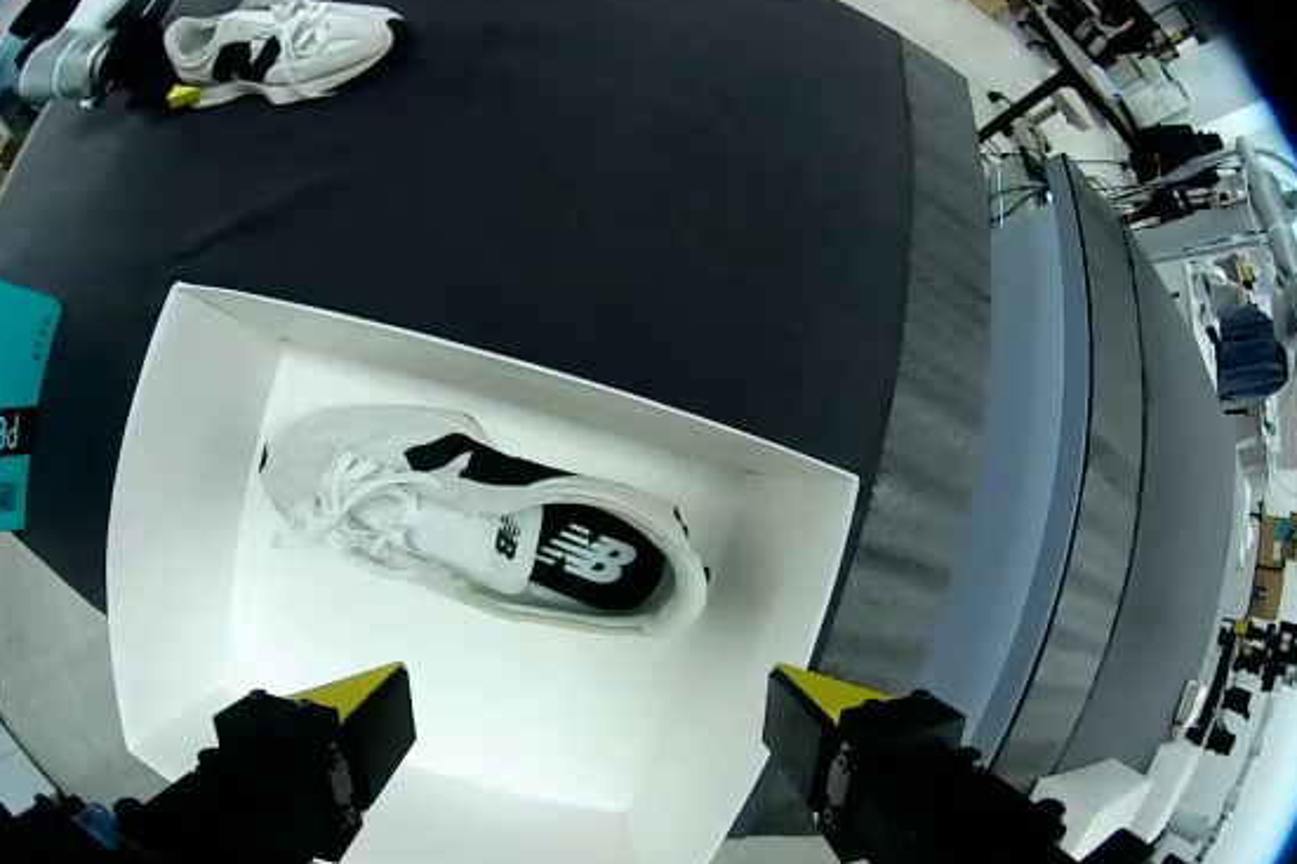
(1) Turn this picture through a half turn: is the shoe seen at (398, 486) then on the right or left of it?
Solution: right
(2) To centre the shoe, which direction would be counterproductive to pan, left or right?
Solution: right
